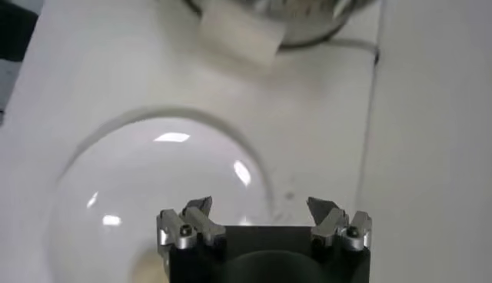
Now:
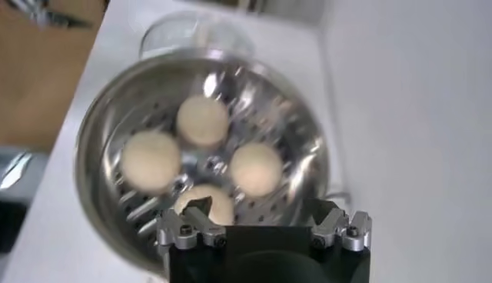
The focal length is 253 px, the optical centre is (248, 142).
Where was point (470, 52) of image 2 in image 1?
out of view
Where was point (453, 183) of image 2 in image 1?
out of view
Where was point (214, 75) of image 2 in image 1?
out of view
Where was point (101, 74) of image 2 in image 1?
out of view
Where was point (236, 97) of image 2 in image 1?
out of view
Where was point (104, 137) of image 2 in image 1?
out of view
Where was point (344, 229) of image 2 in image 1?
on the gripper
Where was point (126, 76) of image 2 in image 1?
out of view
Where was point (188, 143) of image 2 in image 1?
out of view
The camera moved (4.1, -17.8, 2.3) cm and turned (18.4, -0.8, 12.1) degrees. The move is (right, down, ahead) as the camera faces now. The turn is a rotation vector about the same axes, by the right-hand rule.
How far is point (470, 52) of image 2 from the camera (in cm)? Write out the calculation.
Same point in image 1: out of view, so can't triangulate
Estimated depth ≈ 33.8 cm
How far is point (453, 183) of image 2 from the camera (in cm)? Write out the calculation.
Same point in image 1: out of view, so can't triangulate
Estimated depth ≈ 33.2 cm
